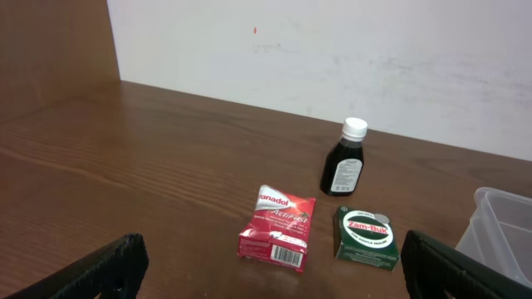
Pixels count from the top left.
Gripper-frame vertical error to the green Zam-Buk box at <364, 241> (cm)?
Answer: Down 14.1 cm
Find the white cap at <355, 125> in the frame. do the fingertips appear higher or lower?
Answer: Lower
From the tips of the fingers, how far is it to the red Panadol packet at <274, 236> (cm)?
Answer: 17.9 cm
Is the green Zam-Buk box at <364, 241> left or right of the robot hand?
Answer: Right
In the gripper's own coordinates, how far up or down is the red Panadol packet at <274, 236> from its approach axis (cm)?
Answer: Down 12.2 cm
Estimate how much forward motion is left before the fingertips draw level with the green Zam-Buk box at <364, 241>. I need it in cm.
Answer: 14.4 cm
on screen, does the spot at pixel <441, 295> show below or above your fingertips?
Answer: Below
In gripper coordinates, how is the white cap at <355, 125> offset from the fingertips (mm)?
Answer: Right 108 mm, down 48 mm and forward 244 mm
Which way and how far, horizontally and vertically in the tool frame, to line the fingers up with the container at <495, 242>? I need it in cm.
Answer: Right 18.0 cm and down 8.6 cm
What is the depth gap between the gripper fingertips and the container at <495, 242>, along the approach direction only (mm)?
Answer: 87 mm
